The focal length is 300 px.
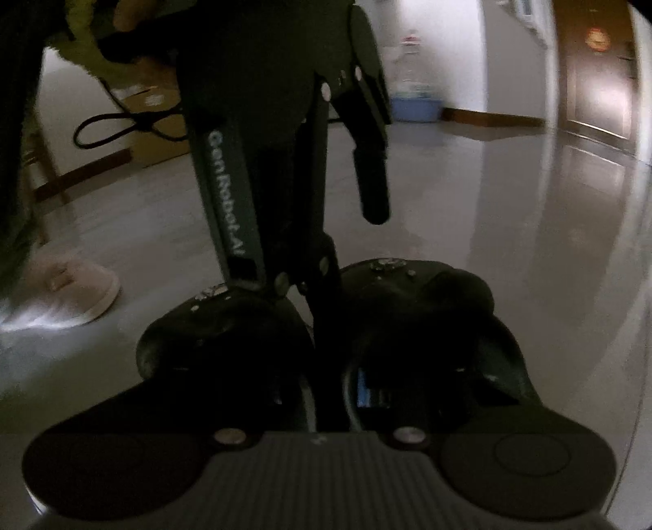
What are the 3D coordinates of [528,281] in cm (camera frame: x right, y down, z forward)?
(22.6, 0.6, 28.4)

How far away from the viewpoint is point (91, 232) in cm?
55.4

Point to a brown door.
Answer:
[599,73]

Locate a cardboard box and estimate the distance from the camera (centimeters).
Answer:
[157,151], 119.3 centimeters

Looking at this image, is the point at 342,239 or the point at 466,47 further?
the point at 466,47

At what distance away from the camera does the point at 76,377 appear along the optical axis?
0.663ft

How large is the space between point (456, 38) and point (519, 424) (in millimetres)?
1879

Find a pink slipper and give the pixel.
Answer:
(78, 294)

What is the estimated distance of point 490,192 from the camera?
0.516 m

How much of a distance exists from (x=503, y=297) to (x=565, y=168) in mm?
804

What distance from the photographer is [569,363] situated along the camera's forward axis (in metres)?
0.184

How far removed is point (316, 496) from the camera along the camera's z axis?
4.0cm

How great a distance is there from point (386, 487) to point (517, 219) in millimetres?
494

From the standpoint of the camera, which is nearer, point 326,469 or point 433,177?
point 326,469

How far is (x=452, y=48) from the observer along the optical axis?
48.23 inches

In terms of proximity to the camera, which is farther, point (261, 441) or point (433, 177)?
point (433, 177)

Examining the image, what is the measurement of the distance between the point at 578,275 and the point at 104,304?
0.568m

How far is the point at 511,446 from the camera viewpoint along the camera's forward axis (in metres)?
0.047

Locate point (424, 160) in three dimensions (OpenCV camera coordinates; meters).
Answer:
(0.249, -0.291, 0.703)

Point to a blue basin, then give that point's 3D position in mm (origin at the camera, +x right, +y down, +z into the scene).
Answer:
(416, 108), at (438, -807, 1264)

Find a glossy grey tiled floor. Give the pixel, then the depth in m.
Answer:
[489,196], 0.498 m

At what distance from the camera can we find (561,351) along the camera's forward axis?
197 millimetres
